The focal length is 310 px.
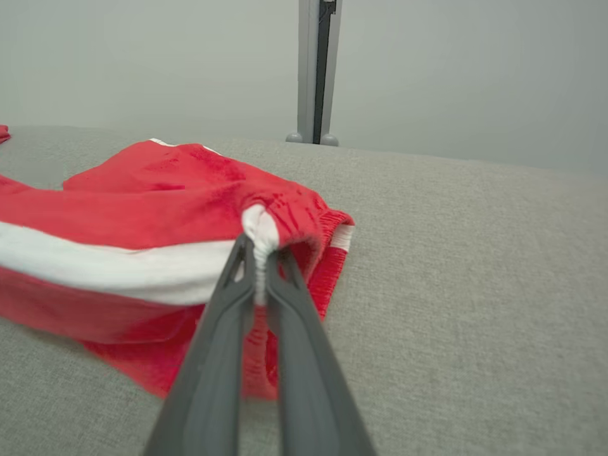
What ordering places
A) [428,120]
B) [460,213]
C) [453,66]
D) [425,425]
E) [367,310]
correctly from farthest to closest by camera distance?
[428,120], [453,66], [460,213], [367,310], [425,425]

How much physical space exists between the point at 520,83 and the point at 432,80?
14.2 cm

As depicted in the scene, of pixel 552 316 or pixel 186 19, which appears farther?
pixel 186 19

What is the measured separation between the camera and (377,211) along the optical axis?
0.276 meters

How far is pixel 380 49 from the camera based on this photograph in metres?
0.558

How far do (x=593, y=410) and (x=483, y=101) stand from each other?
0.558 meters

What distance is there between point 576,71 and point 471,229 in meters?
0.486

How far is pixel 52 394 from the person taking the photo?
0.498ft

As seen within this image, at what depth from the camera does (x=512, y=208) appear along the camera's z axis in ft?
0.961

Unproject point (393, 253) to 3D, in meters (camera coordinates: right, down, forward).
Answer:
(0.065, 0.019, 0.237)

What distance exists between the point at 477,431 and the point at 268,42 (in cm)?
63.0

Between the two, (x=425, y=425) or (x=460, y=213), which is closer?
(x=425, y=425)

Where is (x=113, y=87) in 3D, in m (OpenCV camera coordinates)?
(-0.448, -0.335, 0.670)

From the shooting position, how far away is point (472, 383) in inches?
6.76

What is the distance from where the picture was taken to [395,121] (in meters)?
0.635

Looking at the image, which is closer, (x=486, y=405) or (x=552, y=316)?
(x=486, y=405)

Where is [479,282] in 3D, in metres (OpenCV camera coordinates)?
(0.117, 0.036, 0.222)

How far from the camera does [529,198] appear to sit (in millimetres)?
307

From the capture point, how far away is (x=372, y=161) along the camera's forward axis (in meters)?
0.369

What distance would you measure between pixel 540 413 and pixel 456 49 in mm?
564

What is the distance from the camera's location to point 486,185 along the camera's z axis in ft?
1.074

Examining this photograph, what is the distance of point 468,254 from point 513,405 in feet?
0.343

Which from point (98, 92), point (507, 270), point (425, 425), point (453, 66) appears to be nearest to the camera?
point (425, 425)
